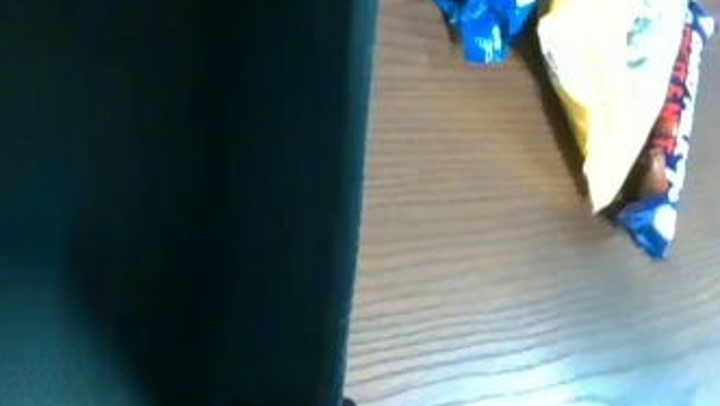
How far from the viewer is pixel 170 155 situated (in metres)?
0.171

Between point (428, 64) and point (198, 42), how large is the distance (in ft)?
0.356

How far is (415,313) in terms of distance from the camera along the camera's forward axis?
9.97 inches

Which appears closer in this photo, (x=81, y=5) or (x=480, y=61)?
(x=81, y=5)

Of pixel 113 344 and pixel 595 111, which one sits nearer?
pixel 113 344

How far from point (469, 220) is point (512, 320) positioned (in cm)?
4.8

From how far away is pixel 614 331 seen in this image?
1.127ft

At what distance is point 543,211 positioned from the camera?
0.306 meters

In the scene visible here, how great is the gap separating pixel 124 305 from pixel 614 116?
0.205 m

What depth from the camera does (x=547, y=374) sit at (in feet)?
1.006

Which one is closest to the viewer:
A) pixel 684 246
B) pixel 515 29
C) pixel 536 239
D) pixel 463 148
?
pixel 515 29

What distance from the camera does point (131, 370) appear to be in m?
0.165

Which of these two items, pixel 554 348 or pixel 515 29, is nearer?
pixel 515 29

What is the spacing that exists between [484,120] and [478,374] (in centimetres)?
9.8

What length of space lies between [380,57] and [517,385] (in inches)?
5.65

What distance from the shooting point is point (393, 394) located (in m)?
0.246

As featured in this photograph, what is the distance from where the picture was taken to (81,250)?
0.159 metres

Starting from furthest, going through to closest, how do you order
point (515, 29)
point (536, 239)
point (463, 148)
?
point (536, 239)
point (463, 148)
point (515, 29)

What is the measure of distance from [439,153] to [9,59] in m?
0.157

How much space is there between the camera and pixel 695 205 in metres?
0.403

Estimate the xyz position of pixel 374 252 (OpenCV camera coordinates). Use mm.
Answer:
(4, 17, 241)

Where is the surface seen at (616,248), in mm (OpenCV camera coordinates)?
(120, 21, 346)

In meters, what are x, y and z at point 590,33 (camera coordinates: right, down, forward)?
(0.080, -0.059, 0.254)
